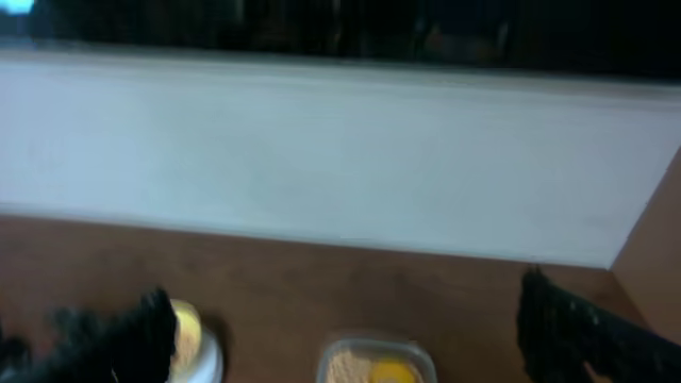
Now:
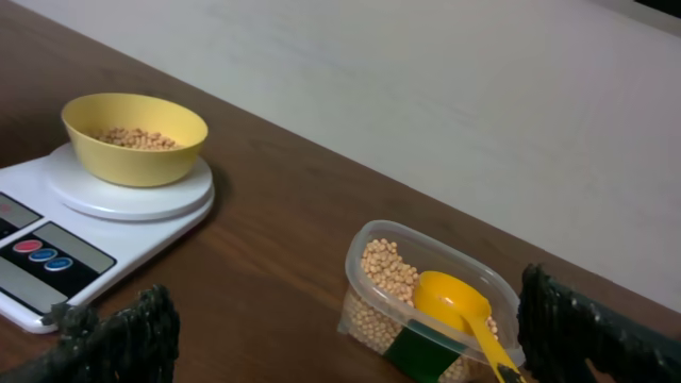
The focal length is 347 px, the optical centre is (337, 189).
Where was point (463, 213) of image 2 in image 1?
[410, 254]
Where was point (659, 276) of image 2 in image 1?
[567, 251]
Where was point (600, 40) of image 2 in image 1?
[455, 120]
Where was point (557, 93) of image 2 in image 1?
[440, 160]
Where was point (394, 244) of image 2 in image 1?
[348, 353]
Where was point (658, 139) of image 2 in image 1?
[525, 169]
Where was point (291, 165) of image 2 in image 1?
[267, 281]
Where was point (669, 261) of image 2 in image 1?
[570, 240]
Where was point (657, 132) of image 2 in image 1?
[522, 165]
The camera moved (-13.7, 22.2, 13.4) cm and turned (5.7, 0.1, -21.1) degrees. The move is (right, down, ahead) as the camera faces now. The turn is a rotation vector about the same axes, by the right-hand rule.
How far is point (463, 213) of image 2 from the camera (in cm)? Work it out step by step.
Match in image 1: (410, 254)
Lens distortion: small
Without the rotation = (410, 254) rotated by (-5.7, -0.1, 21.1) degrees = (376, 312)
Parallax in y = 312 - 213 = 99 px
Pixels from centre = 312 - 189 = 123 px
Depth = (focal length * move down - pixels from centre * move ahead) / parallax = (347 * 22.2 - 123 * 13.4) / 99 = (7703.4 - 1648.2) / 99 = 6055.2 / 99 = 61.2 cm
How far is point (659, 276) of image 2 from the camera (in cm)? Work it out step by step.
Match in image 1: (567, 251)
Lens distortion: small
Without the rotation = (567, 251) rotated by (-5.7, -0.1, 21.1) degrees = (529, 369)
Parallax in x = 529 - 659 = -130 px
Pixels from centre = 529 - 337 = 192 px
Depth = (focal length * move right - pixels from centre * move ahead) / parallax = (347 * (-13.7) - 192 * 13.4) / (-130) = (-4753.9 - 2572.8) / (-130) = -7326.7 / (-130) = 56.4 cm
